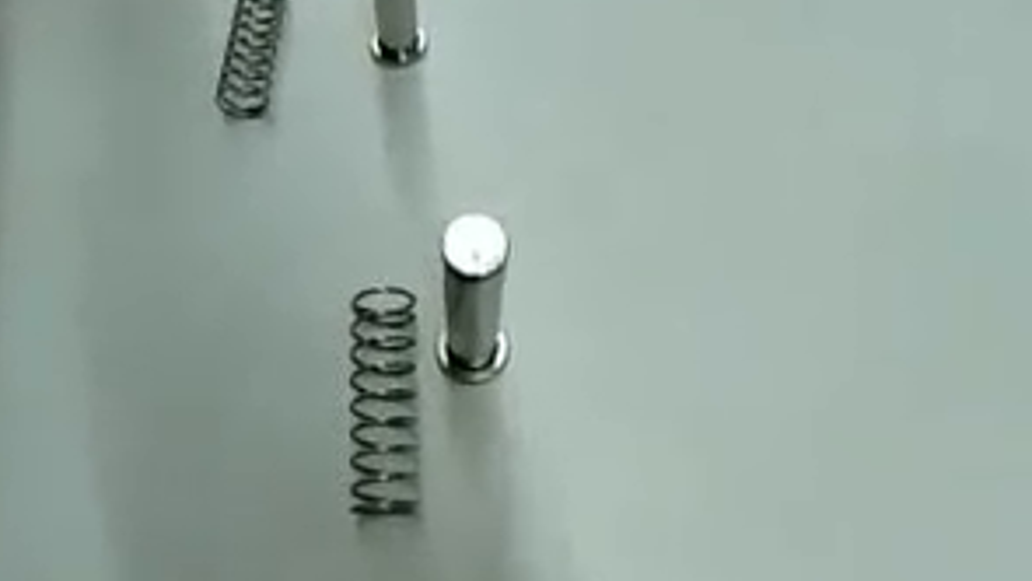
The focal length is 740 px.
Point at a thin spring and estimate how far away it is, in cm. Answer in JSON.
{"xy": [383, 358], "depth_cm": 17.3}
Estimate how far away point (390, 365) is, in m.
0.17
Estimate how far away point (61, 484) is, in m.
0.15
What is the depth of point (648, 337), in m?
0.18
